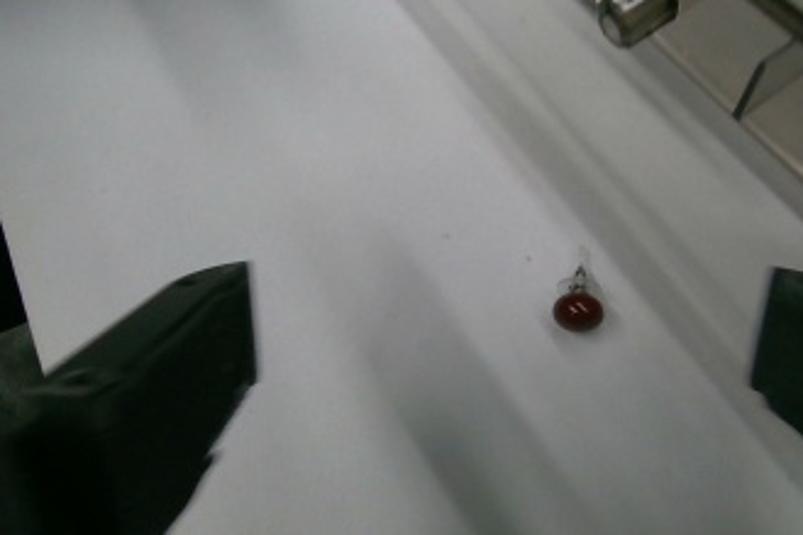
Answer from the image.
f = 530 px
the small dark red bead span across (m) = 0.01
